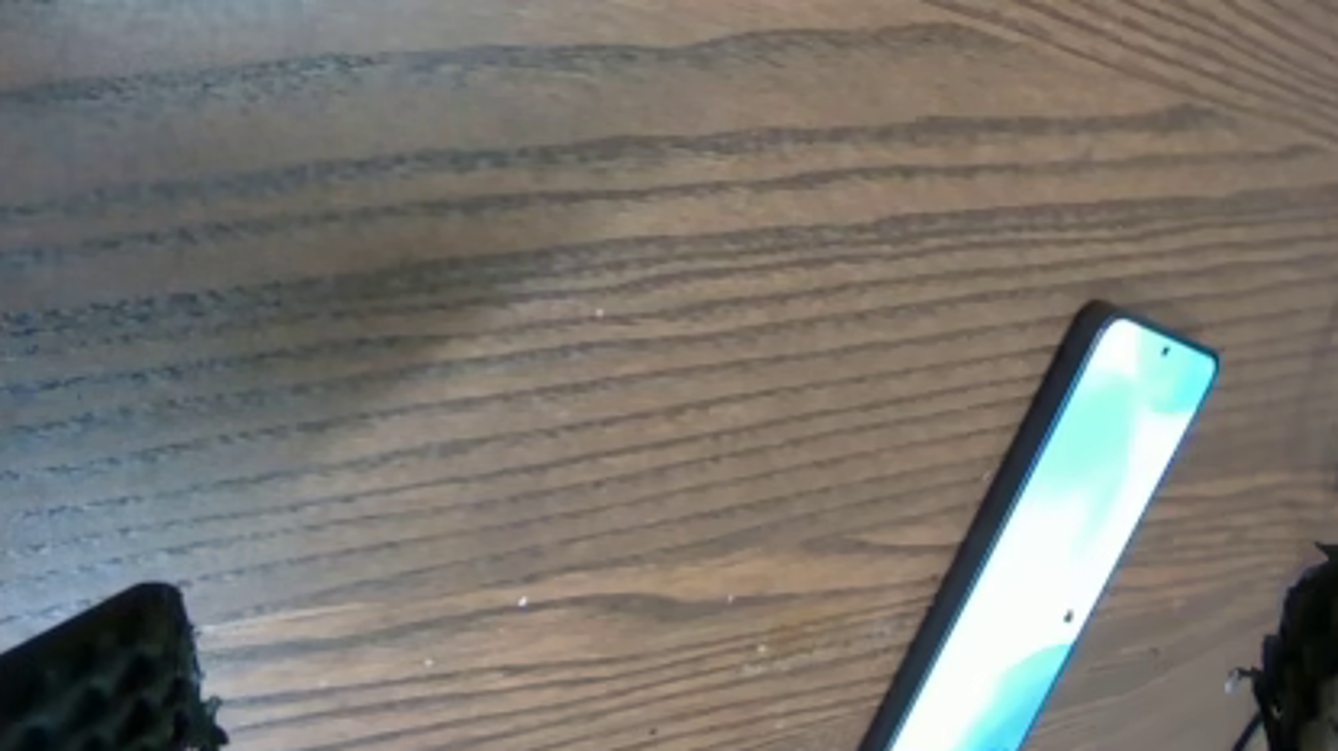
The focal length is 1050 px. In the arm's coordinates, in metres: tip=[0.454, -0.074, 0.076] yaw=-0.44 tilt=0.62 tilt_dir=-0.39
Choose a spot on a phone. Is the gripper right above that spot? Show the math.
Phone: pixel (1049, 546)
Spot straight below the gripper: (382, 309)
Offset right in the picture: about 0.172 m
Offset up in the picture: about -0.118 m
Picture right, in the arm's axes = (cos(yaw), sin(yaw)) = (cos(-0.44), sin(-0.44)) = (0.905, -0.426)
Picture up, in the arm's axes = (-sin(yaw), cos(yaw)) = (0.426, 0.905)
Move = offset right * picture right + offset up * picture up = 0.172 * (0.905, -0.426) + (-0.118) * (0.426, 0.905) = (0.105, -0.180) m
Target = tip + move = (0.454, -0.074) + (0.105, -0.180) = (0.559, -0.254) m
Length of the move = sqrt(0.105^2 + (-0.180)^2) = 0.208 m
Lined up (within 0.02 m)? 0.208 >= 0.02, so no
